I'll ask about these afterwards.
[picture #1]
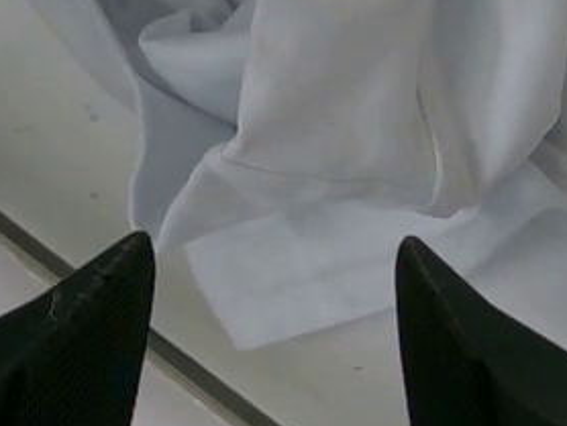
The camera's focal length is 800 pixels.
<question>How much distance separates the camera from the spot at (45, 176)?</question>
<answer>390mm</answer>
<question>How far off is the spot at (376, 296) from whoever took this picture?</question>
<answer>304mm</answer>
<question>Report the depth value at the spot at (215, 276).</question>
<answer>329mm</answer>
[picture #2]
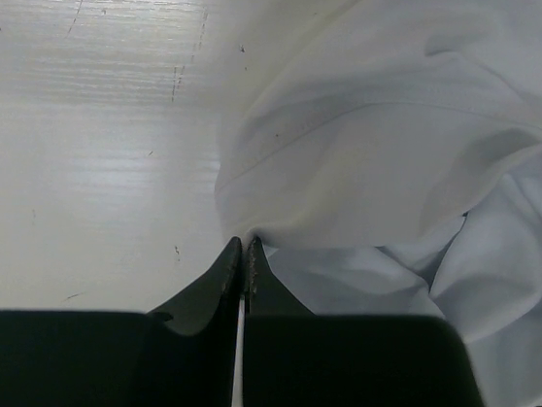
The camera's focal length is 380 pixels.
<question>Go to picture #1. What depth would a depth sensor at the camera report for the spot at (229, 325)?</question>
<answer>325mm</answer>
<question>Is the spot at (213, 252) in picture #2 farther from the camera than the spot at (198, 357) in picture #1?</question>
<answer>nope</answer>
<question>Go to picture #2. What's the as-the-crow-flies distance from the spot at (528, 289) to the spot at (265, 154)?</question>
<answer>158mm</answer>
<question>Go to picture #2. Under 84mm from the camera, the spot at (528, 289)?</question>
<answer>nope</answer>
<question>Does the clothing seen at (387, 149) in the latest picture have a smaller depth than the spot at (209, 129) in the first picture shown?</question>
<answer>yep</answer>
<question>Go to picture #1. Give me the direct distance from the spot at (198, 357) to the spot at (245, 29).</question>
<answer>182mm</answer>
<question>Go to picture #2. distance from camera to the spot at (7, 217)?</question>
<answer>219mm</answer>
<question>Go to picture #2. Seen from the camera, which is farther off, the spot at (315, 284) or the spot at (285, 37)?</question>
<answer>the spot at (315, 284)</answer>
